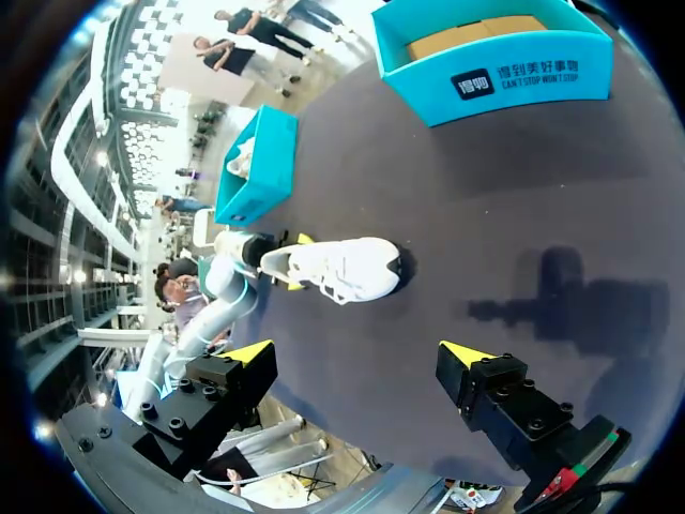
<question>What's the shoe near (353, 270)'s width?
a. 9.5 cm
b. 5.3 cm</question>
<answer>a.</answer>
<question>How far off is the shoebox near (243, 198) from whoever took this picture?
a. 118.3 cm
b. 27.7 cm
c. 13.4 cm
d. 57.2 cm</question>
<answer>d.</answer>
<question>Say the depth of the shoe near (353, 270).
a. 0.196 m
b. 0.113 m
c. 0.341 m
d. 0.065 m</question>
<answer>c.</answer>
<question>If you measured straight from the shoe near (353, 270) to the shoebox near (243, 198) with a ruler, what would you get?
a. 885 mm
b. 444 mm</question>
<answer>b.</answer>
